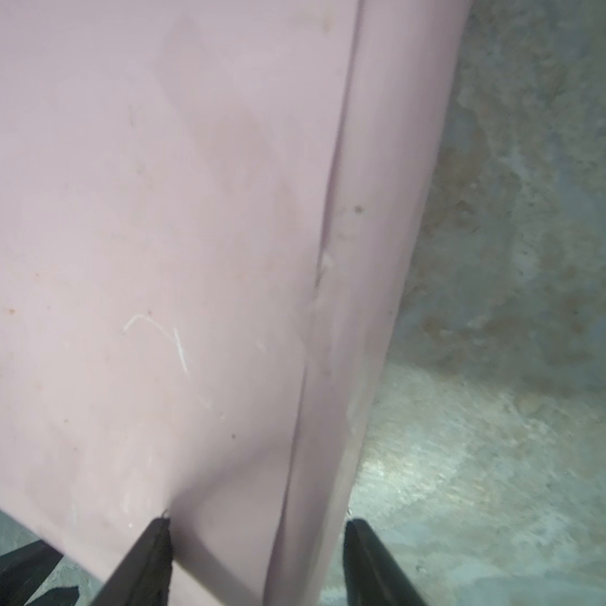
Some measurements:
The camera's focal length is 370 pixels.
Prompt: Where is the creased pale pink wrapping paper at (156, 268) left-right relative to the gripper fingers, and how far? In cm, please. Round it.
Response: left 2cm

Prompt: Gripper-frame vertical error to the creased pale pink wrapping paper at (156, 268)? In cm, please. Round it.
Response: up 6cm

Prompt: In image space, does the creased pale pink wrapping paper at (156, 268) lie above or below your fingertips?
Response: above

